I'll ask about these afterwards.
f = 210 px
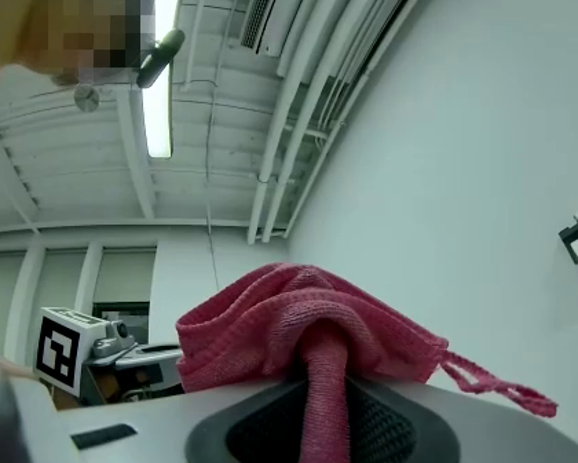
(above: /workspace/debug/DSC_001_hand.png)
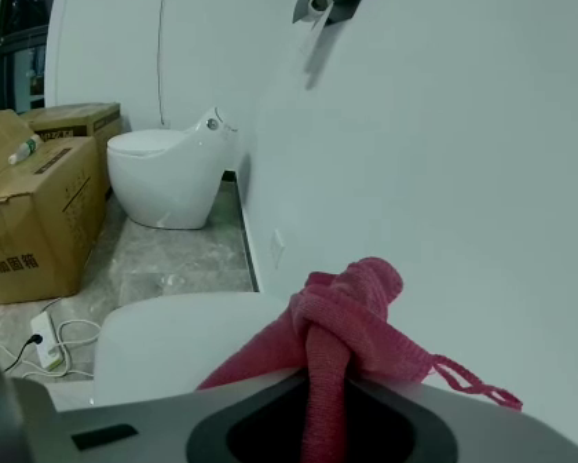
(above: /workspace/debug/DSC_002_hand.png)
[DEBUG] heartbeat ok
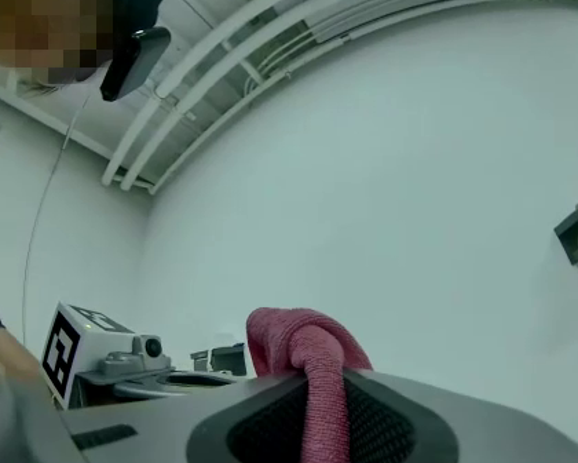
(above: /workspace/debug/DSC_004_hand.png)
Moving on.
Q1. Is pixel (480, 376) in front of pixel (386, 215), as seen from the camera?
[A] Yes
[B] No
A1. A

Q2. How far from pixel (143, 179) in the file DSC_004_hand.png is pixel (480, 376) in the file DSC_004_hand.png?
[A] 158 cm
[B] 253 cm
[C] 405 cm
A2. B

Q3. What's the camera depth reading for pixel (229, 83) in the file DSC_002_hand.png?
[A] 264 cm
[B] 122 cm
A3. B

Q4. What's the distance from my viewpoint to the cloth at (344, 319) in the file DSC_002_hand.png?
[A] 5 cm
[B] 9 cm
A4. B

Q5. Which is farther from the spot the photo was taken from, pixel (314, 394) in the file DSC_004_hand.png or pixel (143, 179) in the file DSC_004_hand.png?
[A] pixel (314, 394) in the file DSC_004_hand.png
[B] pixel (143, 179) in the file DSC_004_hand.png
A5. B

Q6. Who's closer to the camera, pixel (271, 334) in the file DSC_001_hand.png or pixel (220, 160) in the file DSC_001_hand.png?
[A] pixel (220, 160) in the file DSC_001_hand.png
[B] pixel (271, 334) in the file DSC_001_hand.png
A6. B

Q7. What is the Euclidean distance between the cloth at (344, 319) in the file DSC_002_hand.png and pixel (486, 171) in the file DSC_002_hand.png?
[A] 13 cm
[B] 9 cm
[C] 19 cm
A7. C

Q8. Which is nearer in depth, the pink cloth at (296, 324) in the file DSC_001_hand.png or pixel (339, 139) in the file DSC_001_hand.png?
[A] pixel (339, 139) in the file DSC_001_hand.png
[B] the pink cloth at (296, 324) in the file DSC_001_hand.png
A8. B

